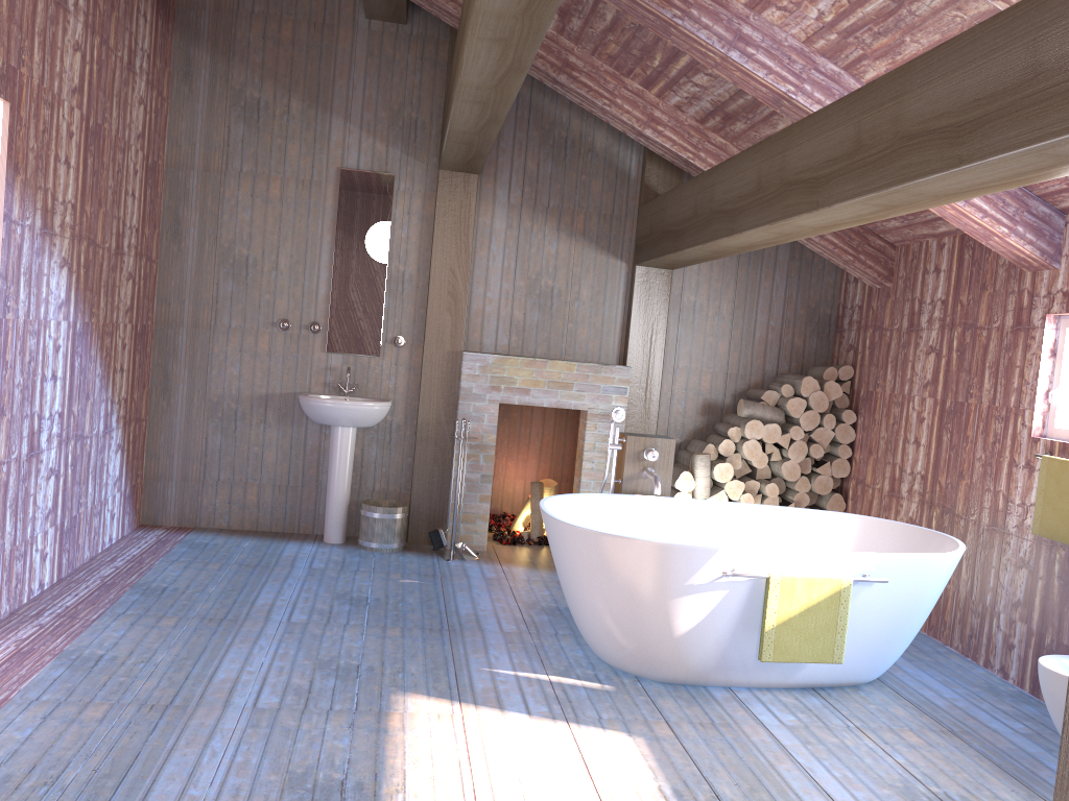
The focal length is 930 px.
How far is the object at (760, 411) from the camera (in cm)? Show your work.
Endpoints: (737, 405), (784, 418)
Real size: about 32.6 cm
Size in pixels = sqrt((784 - 737)^2 + (418 - 405)^2) = 49 px
Distance = focal length * real size / size in pixels = 930 * 32.6 / 49 = 618.7 cm
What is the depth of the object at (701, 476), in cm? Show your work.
Endpoints: (699, 454), (703, 499)
Real size: about 29.9 cm
Size in pixels = sqrt((703 - 699)^2 + (499 - 454)^2) = 45 px
Distance = focal length * real size / size in pixels = 930 * 29.9 / 45 = 617.9 cm
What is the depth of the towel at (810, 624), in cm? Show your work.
Endpoints: (762, 619), (847, 619)
Real size: about 34.5 cm
Size in pixels = 847 - 762 = 85 px
Distance = focal length * real size / size in pixels = 930 * 34.5 / 85 = 377.5 cm
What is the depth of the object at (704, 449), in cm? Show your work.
Endpoints: (688, 443), (718, 455)
Real size: about 21.3 cm
Size in pixels = sqrt((718 - 688)^2 + (455 - 443)^2) = 32 px
Distance = focal length * real size / size in pixels = 930 * 21.3 / 32 = 619.0 cm
